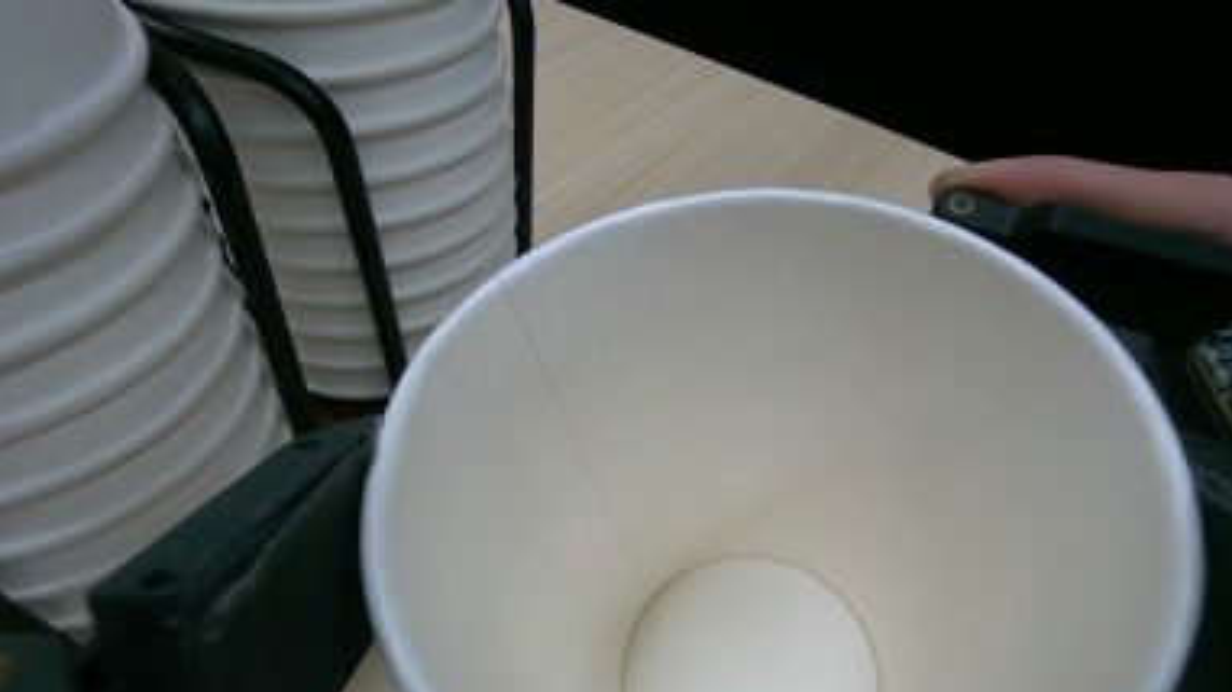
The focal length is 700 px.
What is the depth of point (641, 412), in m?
0.101
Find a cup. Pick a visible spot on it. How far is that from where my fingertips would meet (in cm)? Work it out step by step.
Where the fingertips would meet: pixel (746, 428), depth ≈ 11.2 cm
Cup: pixel (771, 486), depth ≈ 12.0 cm
Forward = object depth - fingertip depth = 12.0 - 11.2 = 0.8 cm
Right of the fingertips ≈ 0.5 cm
Down from the fingertips ≈ 1.1 cm
Distance = sqrt(forward^2 + right^2 + down^2) = sqrt(0.8^2 + 0.5^2 + 1.1^2) = 1.4 cm
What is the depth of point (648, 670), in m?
0.133
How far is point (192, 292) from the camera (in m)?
0.133
